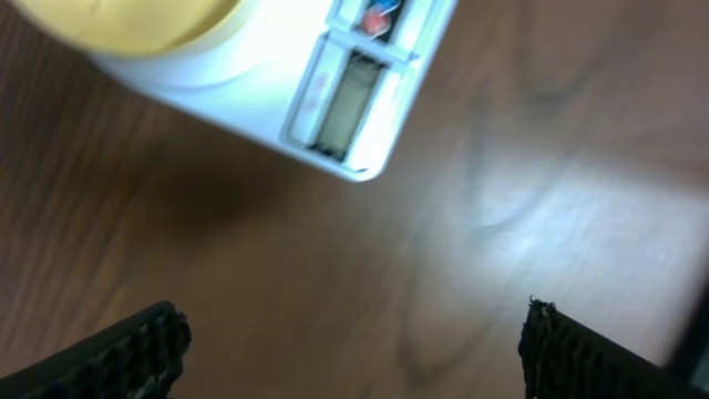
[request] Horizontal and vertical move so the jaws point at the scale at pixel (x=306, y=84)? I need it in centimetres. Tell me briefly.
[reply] Move the gripper 2.9 cm left and 4.0 cm up.
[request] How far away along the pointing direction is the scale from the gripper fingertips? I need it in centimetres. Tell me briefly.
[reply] About 14.7 cm, forward only.
